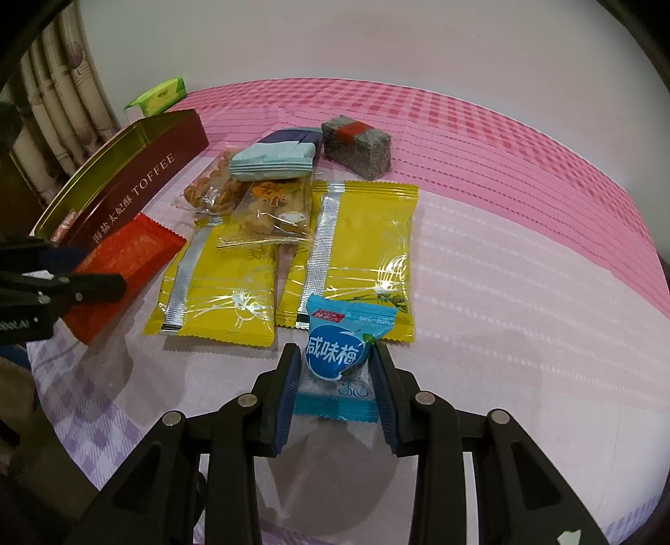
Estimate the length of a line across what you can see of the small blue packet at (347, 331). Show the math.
Physical span: about 3.4 cm
Edges: (340, 378), (352, 301)
Span in the image = sqrt((352 - 340)^2 + (378 - 301)^2) = 78 px
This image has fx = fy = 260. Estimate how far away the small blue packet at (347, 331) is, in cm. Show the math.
Depth = focal length * physical span / span in the image = 260 * 3.4 / 78 = 11.3 cm
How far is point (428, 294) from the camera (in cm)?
14.3
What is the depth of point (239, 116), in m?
0.288
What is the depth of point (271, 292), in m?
0.130
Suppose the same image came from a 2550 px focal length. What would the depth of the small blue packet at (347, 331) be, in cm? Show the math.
Depth = focal length * physical span / span in the image = 2550 * 3.4 / 78 = 111.2 cm
